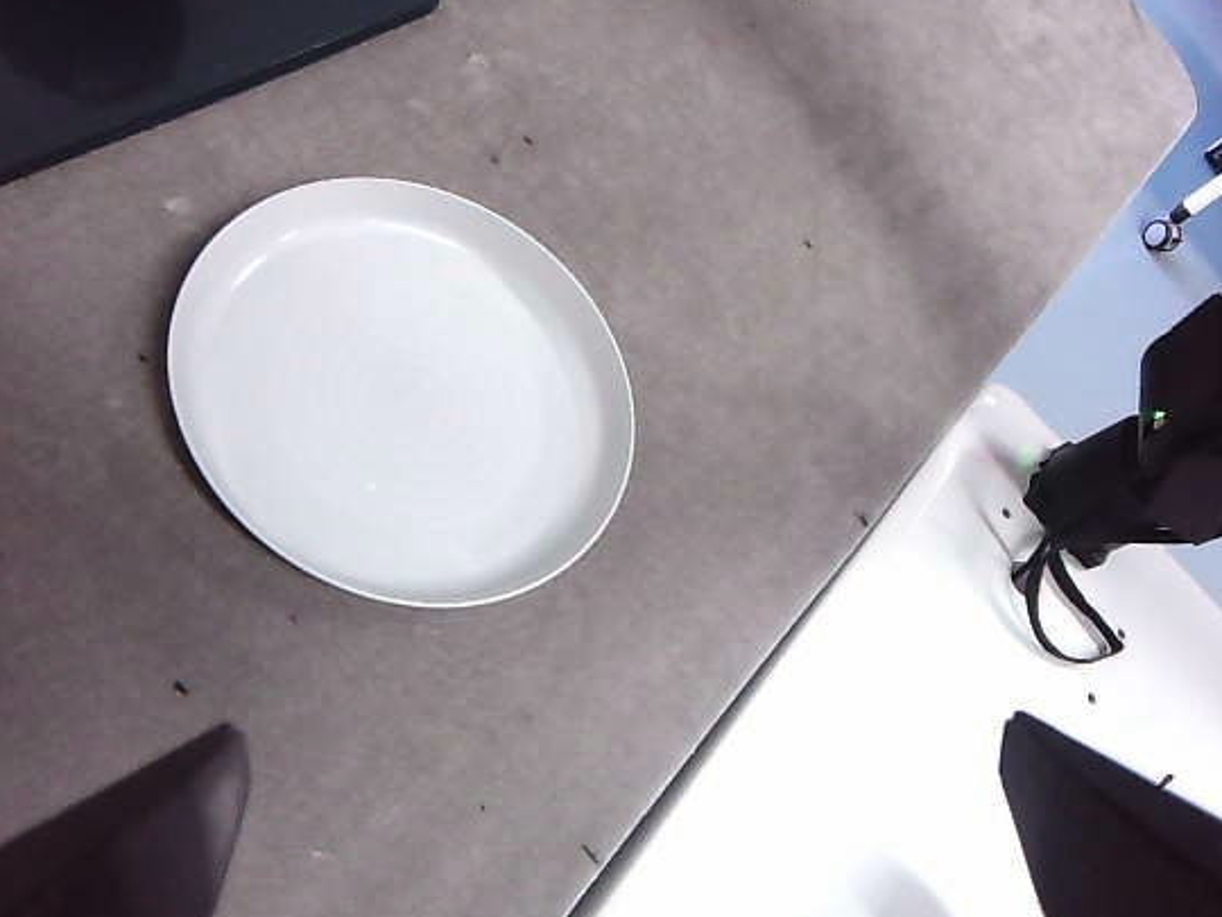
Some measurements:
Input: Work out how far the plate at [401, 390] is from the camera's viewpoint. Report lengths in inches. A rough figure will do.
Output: 17 in
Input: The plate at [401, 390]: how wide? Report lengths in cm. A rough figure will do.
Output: 19 cm
